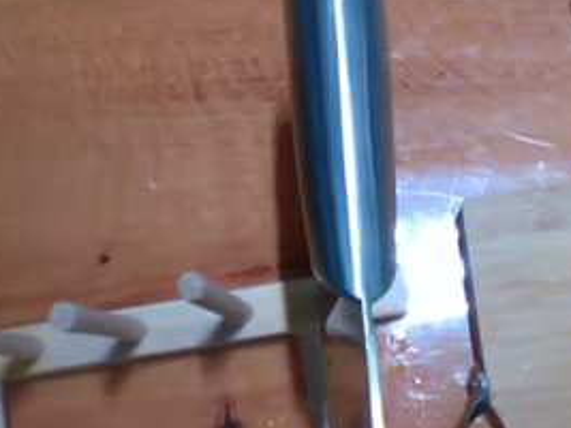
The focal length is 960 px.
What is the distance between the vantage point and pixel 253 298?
1.219 ft

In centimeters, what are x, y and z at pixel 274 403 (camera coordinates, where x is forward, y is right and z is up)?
(38.1, -0.4, -7.5)

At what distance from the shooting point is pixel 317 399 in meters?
0.379

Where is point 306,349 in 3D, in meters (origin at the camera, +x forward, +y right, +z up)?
(0.381, 0.009, -0.054)

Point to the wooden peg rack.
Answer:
(67, 334)

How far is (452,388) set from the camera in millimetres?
375

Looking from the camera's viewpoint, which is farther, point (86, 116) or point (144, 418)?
point (86, 116)

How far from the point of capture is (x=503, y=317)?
362mm

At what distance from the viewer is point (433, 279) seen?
0.384 meters

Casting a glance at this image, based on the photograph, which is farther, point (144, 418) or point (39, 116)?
point (39, 116)

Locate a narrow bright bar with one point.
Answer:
(336, 90)

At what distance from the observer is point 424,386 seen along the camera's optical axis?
1.234 feet

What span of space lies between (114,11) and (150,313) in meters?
0.136

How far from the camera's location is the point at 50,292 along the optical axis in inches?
15.68

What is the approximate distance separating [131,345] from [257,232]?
69 millimetres

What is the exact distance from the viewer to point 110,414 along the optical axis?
1.266ft

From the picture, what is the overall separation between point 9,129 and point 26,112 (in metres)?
0.011

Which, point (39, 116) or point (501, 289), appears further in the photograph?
point (39, 116)

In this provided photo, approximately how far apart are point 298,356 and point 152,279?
0.068 meters
